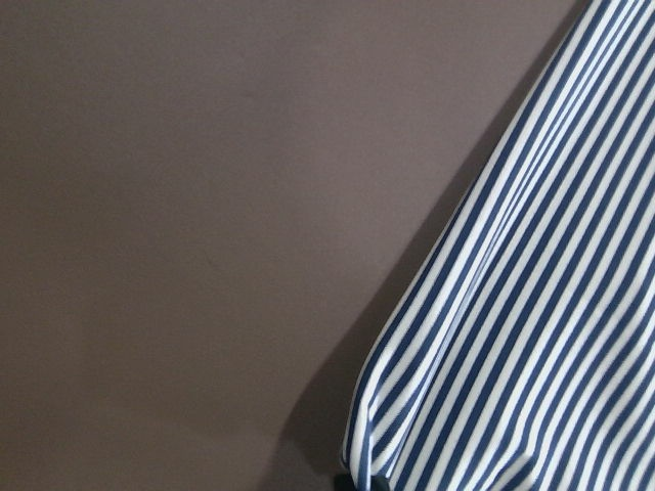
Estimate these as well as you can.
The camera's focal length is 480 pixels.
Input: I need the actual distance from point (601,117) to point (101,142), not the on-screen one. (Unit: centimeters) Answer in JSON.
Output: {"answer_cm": 19.6}
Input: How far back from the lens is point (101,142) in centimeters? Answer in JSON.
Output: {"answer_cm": 18.0}
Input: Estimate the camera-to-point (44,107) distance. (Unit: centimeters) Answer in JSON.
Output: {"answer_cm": 18.0}
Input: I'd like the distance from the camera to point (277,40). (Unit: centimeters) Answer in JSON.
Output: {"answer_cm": 18.7}
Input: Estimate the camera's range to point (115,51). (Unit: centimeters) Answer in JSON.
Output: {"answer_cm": 18.3}
